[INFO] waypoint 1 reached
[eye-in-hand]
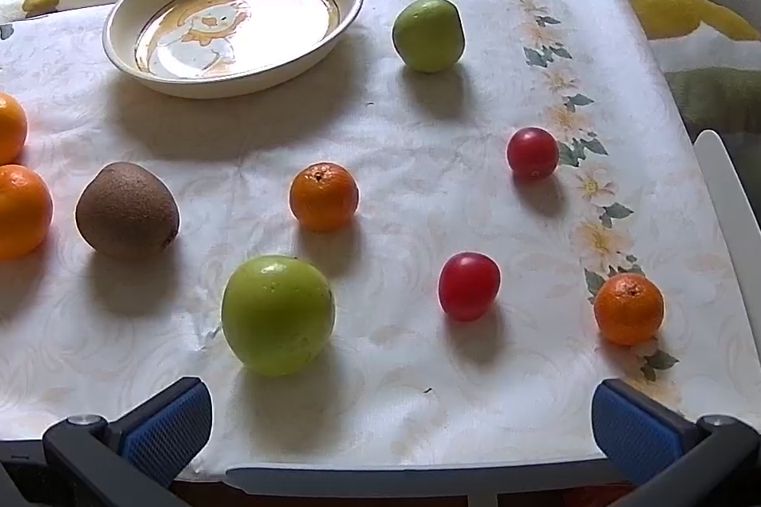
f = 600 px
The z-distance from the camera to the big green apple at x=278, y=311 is 0.242 m.
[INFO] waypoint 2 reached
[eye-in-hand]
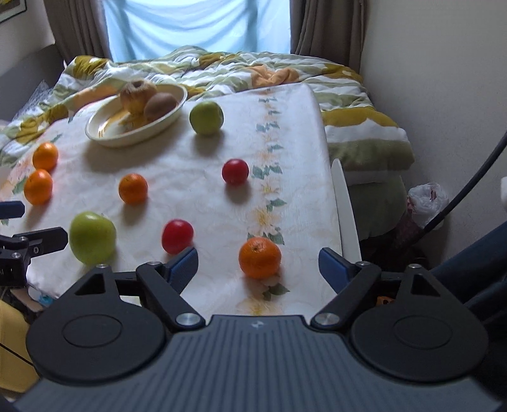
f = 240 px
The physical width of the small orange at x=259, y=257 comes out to 0.035 m.
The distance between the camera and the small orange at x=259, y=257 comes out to 0.180 m.
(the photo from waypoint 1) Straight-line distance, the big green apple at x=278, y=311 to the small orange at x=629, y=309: 0.159 m.
